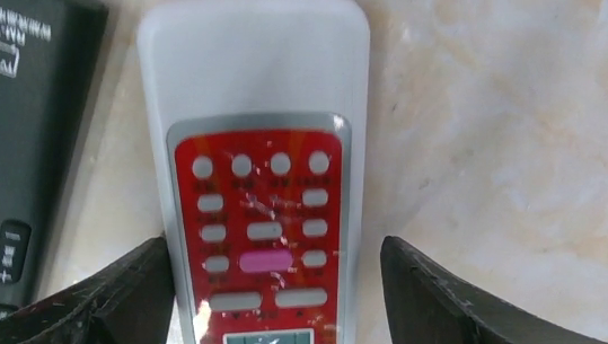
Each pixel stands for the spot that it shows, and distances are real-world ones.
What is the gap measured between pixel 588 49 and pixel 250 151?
0.095 metres

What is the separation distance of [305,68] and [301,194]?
1.27 inches

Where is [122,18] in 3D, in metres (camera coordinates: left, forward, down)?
(0.045, 0.120, -0.038)

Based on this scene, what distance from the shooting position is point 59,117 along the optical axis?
0.385 feet

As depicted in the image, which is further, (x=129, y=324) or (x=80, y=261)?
(x=80, y=261)

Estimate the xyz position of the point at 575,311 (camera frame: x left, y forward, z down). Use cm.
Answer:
(-9.7, 17.6, 5.0)

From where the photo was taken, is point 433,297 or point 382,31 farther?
point 382,31

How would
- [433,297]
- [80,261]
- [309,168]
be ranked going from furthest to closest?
[80,261] → [309,168] → [433,297]

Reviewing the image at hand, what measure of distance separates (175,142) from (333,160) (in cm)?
3.9

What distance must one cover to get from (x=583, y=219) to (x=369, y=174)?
0.242ft

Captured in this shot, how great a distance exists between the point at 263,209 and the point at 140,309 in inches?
1.51

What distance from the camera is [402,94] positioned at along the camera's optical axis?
0.135 meters

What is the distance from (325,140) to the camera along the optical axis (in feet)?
0.398

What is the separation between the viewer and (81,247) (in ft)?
0.480

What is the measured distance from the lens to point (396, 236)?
0.155 meters

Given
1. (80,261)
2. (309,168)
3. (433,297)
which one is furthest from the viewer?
(80,261)

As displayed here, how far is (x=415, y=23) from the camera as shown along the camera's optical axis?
127 millimetres

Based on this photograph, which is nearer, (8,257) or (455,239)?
(8,257)

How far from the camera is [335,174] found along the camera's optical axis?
125mm

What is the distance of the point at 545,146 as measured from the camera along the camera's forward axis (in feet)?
0.478

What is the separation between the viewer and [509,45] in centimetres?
13.2

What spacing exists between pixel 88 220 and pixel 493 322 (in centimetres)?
11.4

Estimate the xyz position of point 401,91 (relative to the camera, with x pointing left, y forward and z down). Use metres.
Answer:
(-0.026, 0.135, -0.022)
